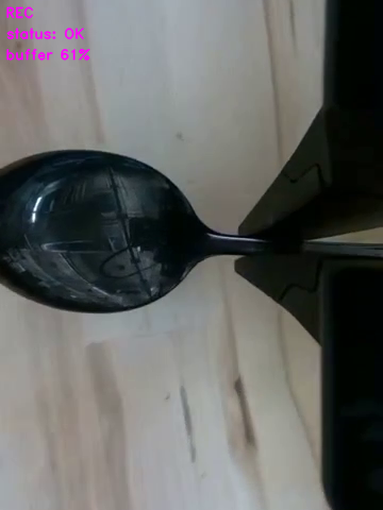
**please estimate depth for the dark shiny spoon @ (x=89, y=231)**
about 87 mm

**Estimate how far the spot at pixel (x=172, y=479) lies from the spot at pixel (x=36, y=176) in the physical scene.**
about 111 mm

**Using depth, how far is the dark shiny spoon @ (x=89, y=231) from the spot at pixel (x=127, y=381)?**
about 59 mm

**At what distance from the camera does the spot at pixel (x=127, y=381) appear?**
about 117 mm

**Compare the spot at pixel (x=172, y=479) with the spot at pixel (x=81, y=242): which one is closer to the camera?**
the spot at pixel (x=81, y=242)

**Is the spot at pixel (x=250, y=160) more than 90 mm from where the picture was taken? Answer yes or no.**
yes

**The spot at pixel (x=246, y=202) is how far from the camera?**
about 122 mm

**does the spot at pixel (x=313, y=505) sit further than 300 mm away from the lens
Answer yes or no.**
no

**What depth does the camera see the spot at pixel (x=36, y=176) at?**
about 88 mm

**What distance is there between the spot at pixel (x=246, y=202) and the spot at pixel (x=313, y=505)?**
about 119 mm

